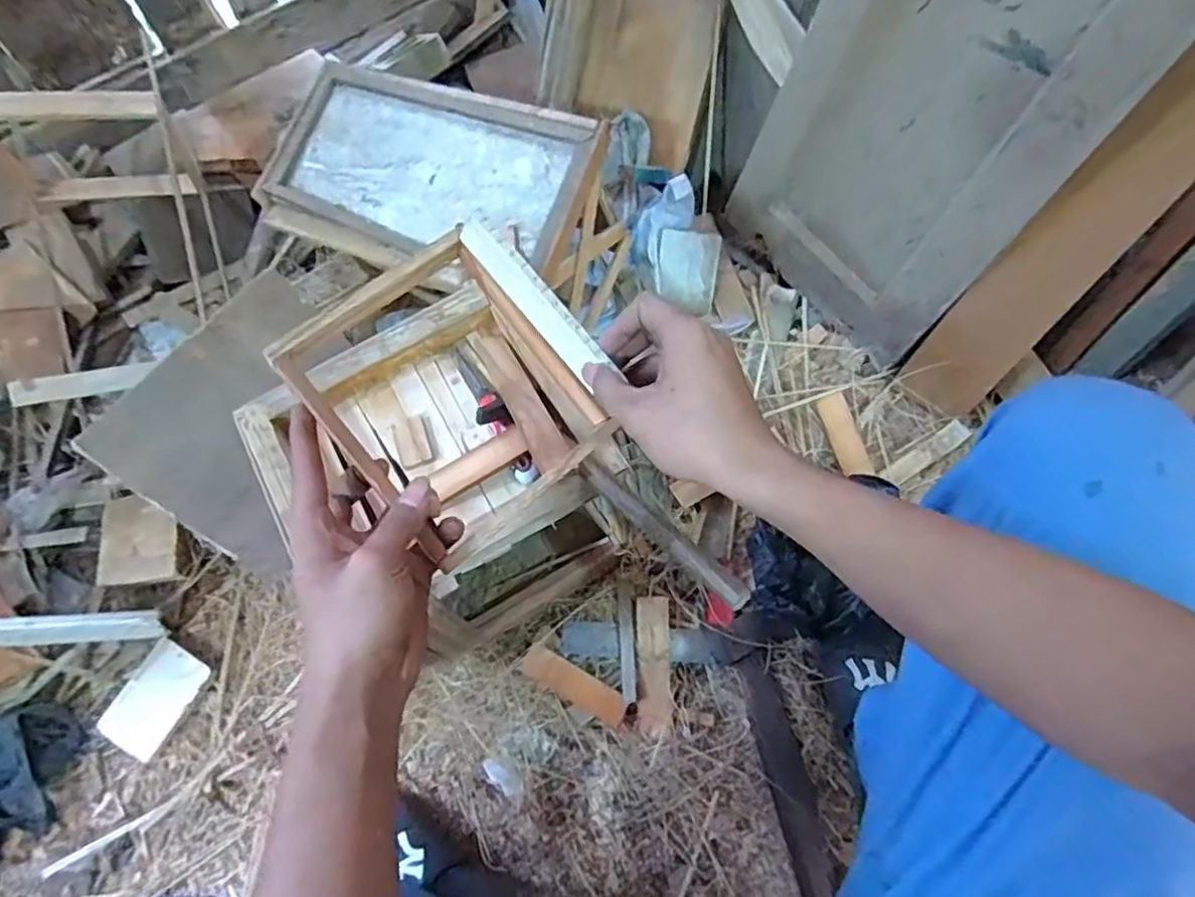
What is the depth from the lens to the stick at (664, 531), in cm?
50.9
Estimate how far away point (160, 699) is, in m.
0.795
